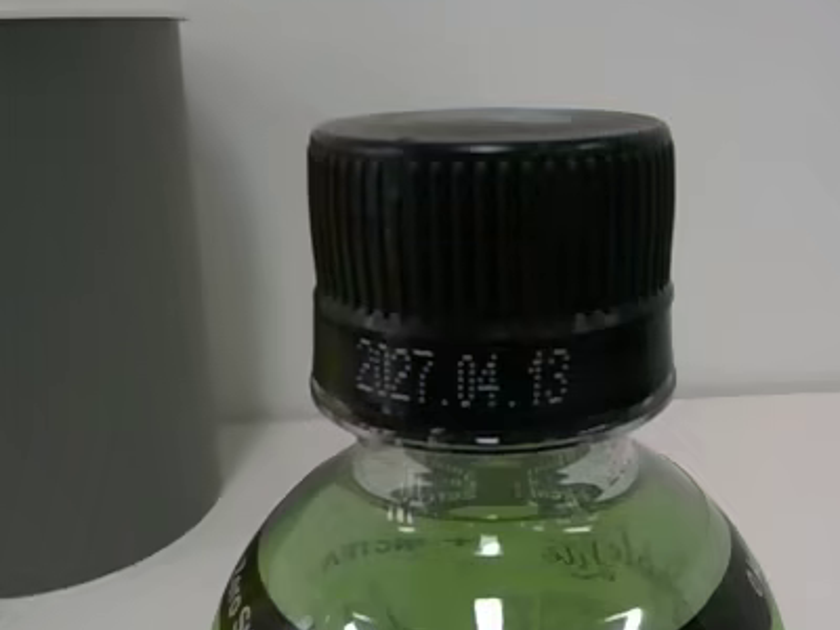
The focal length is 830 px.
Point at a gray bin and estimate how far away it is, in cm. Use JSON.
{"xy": [106, 414], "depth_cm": 33.8}
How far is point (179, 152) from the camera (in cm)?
34.1
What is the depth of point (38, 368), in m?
0.313
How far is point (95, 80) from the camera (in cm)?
28.8
